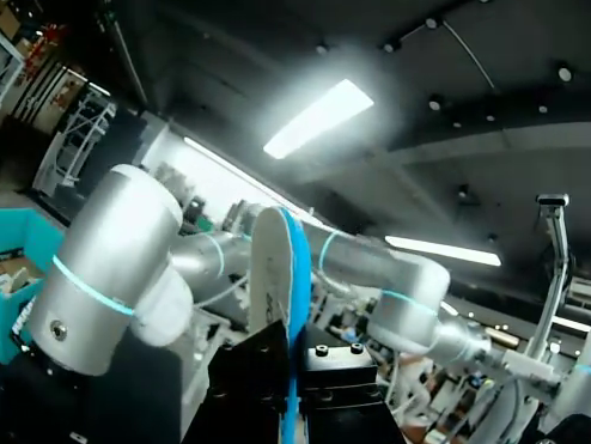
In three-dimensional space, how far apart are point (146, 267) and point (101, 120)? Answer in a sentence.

My estimate is 478 cm.

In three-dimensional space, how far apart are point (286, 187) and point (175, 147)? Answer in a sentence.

My estimate is 246 cm.

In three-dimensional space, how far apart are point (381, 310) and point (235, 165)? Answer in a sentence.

My estimate is 478 cm.

